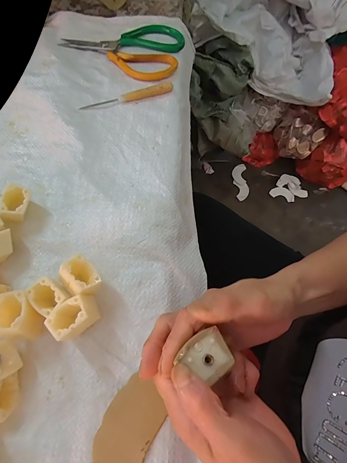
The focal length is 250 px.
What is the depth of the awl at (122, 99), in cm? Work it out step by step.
Edges: (79, 110), (172, 83)
True size parallel to the image plane ≈ 13.7 cm
Size in the image = √((172 − 79)² + (110 − 83)²) = 97 px
Depth = focal length × true size / size in the image = 250 × 13.7 / 97 = 35.3 cm
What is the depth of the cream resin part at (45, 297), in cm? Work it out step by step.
Edges: (33, 307), (59, 284)
True size parallel to the image plane ≈ 3.4 cm
Size in the image = √((59 − 33)² + (307 − 284)²) = 35 px
Depth = focal length × true size / size in the image = 250 × 3.4 / 35 = 24.3 cm
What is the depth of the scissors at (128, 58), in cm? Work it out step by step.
Edges: (58, 44), (184, 44)
True size parallel to the image plane ≈ 19.9 cm
Size in the image = 184 − 58 = 126 px
Depth = focal length × true size / size in the image = 250 × 19.9 / 126 = 39.5 cm
